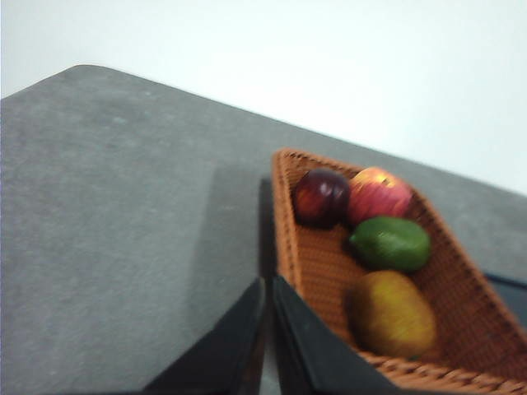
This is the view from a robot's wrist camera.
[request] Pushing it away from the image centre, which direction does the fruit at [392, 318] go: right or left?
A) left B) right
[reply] B
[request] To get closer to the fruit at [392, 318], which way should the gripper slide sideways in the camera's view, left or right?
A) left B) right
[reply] B
